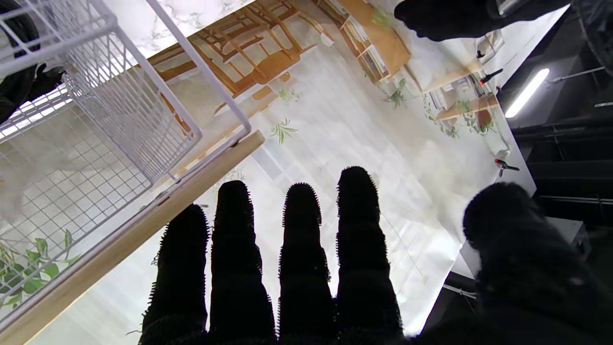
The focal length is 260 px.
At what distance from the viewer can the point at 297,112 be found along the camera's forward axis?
75.0 centimetres

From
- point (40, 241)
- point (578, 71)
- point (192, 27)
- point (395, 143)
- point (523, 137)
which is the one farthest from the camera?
point (578, 71)

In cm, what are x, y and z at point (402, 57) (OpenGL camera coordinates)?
(40.4, 45.9, -102.2)

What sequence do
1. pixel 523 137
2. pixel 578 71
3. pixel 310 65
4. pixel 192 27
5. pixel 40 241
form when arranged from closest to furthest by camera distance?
1. pixel 192 27
2. pixel 40 241
3. pixel 310 65
4. pixel 523 137
5. pixel 578 71

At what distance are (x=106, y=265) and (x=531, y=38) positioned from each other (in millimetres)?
3493

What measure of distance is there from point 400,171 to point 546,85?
508.1 centimetres

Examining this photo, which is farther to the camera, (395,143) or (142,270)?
(395,143)

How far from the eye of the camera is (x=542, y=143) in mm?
3257

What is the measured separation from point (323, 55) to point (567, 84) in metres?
5.157

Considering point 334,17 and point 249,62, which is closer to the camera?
point 249,62

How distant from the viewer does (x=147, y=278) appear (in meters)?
0.543

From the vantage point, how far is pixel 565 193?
2358 mm

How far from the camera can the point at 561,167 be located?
7.758 ft

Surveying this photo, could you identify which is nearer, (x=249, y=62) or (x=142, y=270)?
(x=142, y=270)

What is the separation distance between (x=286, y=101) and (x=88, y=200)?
51.6cm

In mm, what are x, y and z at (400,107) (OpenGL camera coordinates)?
(378, 254, -981)

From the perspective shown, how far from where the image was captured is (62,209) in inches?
19.71

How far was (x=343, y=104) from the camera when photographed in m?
0.831

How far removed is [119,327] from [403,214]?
0.795 meters

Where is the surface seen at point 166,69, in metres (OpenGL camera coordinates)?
(-0.326, 0.260, -0.641)

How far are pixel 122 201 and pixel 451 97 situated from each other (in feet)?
4.329

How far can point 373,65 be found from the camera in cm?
94.8

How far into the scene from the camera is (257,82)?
0.726 metres
